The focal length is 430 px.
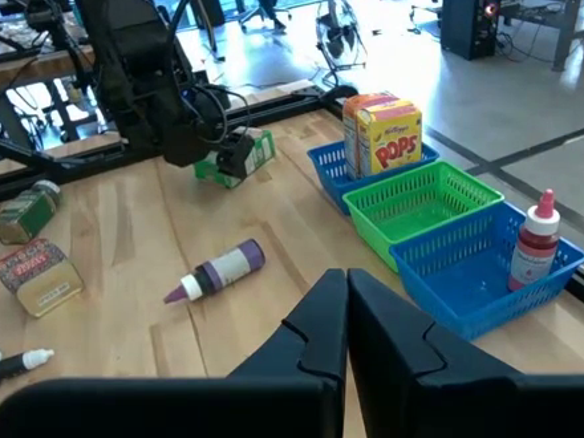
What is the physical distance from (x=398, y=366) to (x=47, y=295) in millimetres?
536

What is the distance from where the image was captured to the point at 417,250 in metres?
0.446

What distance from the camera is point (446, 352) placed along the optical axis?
64 mm

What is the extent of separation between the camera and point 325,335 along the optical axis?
0.232ft

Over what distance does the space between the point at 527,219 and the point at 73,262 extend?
1.781ft

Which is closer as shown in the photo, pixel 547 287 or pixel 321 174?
pixel 547 287

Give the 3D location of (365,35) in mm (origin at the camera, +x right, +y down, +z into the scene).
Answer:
(703, -1746, 4070)

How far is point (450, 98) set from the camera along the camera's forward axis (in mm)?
2805

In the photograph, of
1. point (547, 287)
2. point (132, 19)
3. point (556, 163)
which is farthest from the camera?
point (556, 163)

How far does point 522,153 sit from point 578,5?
1419mm

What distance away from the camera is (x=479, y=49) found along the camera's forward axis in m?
3.262

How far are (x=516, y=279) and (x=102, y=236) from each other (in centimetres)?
53.1

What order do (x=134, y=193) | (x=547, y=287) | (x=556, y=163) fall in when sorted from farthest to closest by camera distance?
(x=556, y=163) > (x=134, y=193) > (x=547, y=287)

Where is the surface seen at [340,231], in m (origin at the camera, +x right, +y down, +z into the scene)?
(0.063, 0.016, 0.553)

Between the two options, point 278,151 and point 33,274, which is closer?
point 33,274

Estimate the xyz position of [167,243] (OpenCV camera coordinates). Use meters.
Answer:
(-0.165, 0.033, 0.587)

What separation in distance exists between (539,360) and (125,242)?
51.1 cm

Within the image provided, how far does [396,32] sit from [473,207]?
4016 millimetres

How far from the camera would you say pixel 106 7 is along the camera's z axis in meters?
0.475

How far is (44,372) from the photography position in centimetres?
44.2

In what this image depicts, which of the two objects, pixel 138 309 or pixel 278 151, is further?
pixel 278 151

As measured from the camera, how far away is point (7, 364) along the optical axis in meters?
0.438

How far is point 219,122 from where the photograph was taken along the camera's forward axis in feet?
1.963
